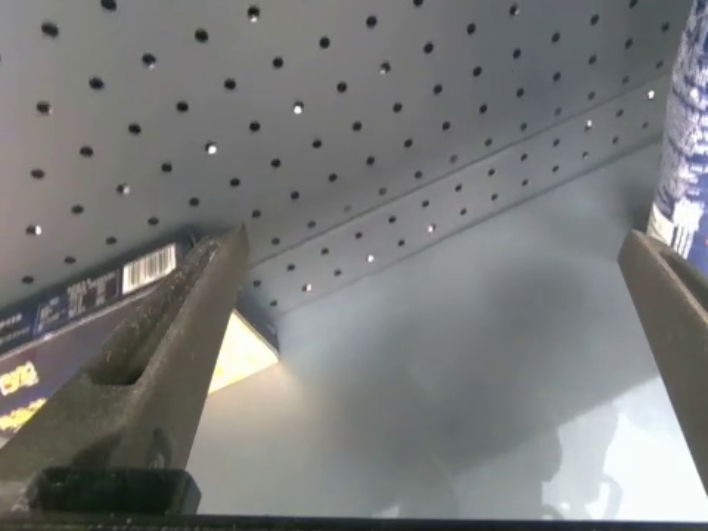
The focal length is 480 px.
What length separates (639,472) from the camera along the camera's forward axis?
0.739 ft

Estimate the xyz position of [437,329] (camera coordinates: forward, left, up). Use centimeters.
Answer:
(30.8, -5.5, -4.1)

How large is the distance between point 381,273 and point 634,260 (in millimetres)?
244

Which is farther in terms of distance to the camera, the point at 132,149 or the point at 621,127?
the point at 621,127

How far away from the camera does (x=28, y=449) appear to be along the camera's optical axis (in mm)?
69

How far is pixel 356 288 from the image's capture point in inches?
13.76

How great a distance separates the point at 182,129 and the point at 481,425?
21.9 centimetres

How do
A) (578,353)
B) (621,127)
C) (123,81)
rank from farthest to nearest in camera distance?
(621,127), (578,353), (123,81)

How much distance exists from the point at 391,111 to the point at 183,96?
0.106 m

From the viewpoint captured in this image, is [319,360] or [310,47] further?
[319,360]

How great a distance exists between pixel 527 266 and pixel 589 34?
142 millimetres

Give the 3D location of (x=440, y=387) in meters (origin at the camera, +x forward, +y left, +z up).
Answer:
(0.284, -0.052, -0.072)

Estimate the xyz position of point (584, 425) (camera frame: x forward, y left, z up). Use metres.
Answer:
(0.246, -0.123, -0.085)

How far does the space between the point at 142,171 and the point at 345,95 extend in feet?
0.361

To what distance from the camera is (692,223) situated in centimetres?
23.9

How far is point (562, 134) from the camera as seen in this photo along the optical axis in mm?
313

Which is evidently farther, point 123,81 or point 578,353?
point 578,353

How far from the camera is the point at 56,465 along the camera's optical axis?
67 millimetres

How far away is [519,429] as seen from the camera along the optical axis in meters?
0.255

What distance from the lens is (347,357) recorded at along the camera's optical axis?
31.7cm

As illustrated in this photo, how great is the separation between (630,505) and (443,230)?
19.9 cm

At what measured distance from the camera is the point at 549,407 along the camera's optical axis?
0.257m

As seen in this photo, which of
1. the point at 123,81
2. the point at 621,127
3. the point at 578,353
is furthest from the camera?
the point at 621,127
